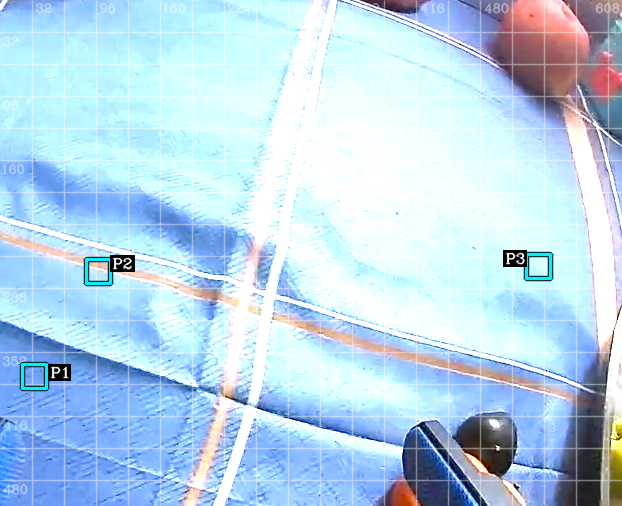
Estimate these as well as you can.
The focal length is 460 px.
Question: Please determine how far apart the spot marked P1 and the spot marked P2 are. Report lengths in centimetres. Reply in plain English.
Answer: Straight-line distance, the spot marked P1 to the spot marked P2: 4.7 centimeters.

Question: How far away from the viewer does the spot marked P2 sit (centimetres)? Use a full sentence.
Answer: The spot marked P2 lies at roughly 16.0 centimeters from the camera.

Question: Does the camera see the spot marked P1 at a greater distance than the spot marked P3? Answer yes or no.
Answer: no

